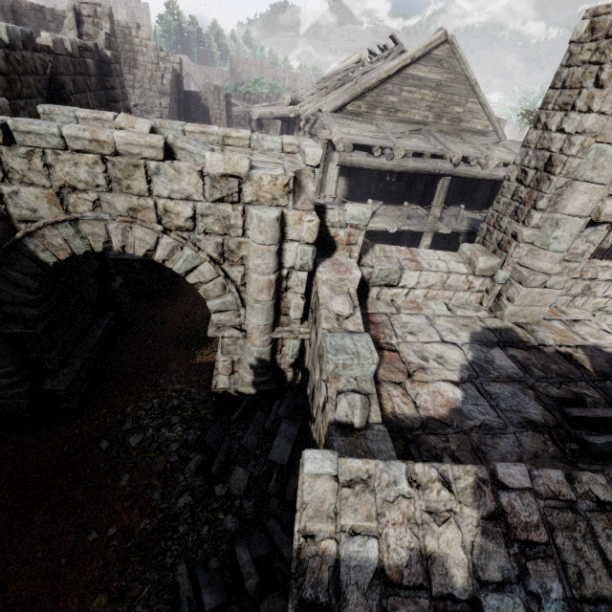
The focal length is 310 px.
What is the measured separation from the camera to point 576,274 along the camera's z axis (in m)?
7.43

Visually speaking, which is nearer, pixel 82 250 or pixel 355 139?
pixel 82 250

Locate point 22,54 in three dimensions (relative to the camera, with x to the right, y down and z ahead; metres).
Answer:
(-5.80, -5.16, 6.26)

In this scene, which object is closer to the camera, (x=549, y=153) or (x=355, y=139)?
(x=549, y=153)

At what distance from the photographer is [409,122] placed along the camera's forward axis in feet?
41.9

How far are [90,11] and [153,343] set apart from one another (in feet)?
37.2

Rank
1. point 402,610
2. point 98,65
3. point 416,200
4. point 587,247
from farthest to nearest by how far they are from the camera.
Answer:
point 416,200 > point 98,65 > point 587,247 > point 402,610

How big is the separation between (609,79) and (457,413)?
5.82 meters

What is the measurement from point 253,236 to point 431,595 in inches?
168

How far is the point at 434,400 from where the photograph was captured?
482cm

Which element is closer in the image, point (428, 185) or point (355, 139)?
point (355, 139)

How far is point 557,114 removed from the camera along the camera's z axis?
5.71 m

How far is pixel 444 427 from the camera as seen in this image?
14.5 ft

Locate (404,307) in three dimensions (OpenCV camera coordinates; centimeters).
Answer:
(225, 3, 696)

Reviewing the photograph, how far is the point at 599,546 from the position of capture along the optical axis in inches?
93.1

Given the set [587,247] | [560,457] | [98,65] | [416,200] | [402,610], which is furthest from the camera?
[416,200]

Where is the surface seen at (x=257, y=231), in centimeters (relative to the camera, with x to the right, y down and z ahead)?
(-71, -109, 449)

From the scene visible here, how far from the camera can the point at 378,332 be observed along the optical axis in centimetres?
607

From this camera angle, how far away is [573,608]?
7.07 feet

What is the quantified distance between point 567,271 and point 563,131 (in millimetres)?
3296

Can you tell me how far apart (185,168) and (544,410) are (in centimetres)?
655

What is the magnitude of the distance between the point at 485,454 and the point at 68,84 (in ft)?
40.5

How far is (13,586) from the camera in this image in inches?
156
